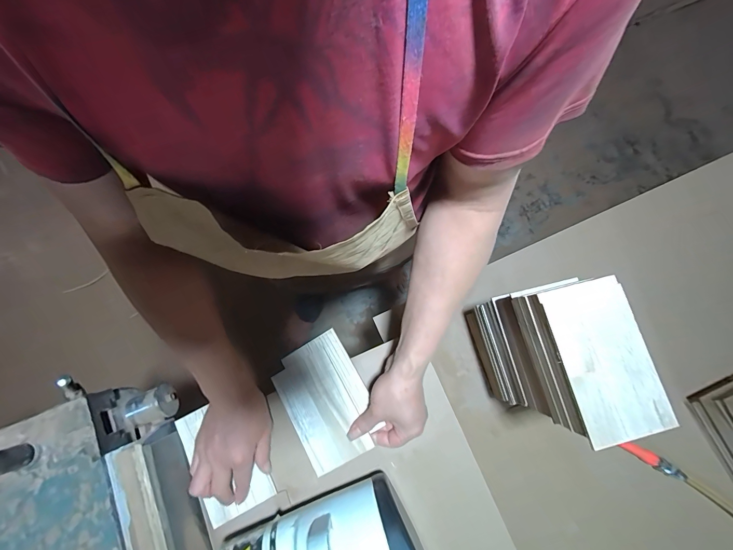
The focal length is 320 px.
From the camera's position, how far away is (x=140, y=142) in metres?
0.199

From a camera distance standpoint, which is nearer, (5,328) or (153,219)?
(153,219)

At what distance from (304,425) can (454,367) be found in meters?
0.306

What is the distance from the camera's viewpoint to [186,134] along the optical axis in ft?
0.611

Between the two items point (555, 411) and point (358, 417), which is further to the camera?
point (358, 417)

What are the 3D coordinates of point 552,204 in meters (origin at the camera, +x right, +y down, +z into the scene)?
(0.879, -0.336, 1.517)

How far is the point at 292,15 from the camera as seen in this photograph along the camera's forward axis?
0.130 metres

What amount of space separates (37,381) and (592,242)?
101.62 inches

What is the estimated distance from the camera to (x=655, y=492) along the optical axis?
1.959 feet

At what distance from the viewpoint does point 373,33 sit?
0.142 metres

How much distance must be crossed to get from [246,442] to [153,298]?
0.725 ft

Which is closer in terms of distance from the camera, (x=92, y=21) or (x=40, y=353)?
(x=92, y=21)

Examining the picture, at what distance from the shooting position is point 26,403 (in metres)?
1.334

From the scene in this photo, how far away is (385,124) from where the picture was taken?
18.7cm

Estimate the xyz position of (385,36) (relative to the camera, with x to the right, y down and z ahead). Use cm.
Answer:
(0.8, -10.6, 14.2)

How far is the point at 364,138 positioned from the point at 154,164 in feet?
0.477

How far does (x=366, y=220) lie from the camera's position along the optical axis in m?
0.332

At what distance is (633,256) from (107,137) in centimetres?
177.7

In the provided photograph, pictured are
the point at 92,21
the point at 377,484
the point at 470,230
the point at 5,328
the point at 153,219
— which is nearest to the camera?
the point at 92,21

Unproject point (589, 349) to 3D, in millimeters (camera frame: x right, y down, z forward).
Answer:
(249, 83, 356)

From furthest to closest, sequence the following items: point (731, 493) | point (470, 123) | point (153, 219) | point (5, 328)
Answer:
1. point (5, 328)
2. point (731, 493)
3. point (153, 219)
4. point (470, 123)

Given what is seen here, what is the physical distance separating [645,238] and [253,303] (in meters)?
1.682

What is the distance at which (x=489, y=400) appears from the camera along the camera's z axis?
624 mm
